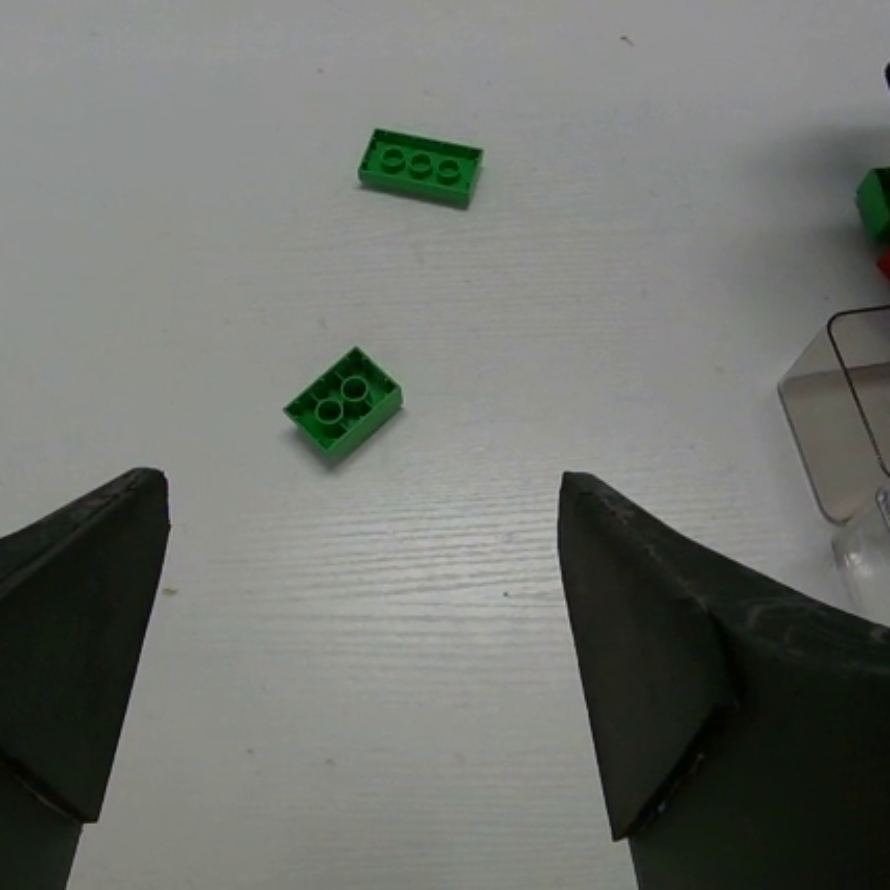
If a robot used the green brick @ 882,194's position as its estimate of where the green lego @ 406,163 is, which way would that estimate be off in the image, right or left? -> Right
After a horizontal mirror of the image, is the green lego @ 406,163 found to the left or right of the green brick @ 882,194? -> Right
